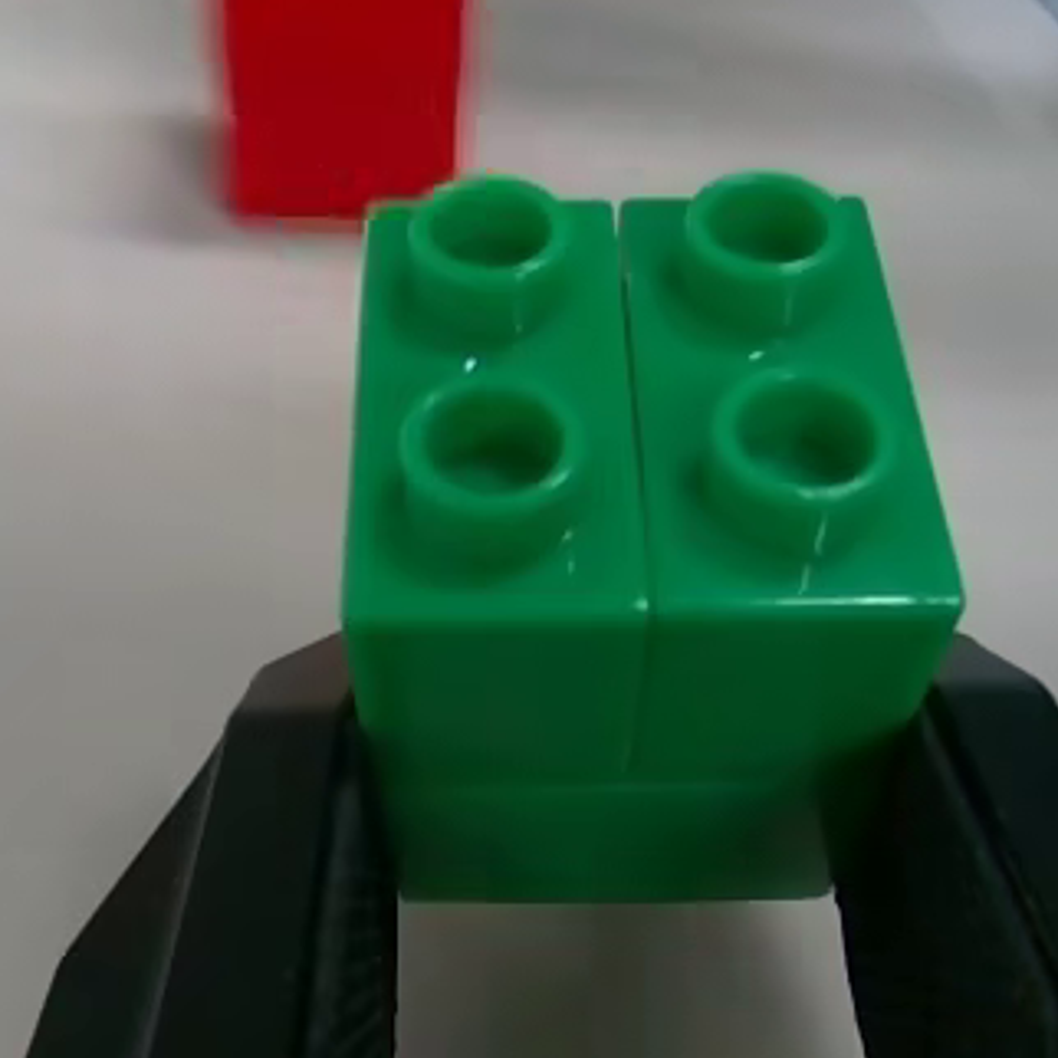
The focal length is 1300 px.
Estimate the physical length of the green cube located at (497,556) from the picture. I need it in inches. About 1.5 inches.
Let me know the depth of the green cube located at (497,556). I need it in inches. About 2.8 inches.
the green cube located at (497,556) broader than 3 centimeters Nope.
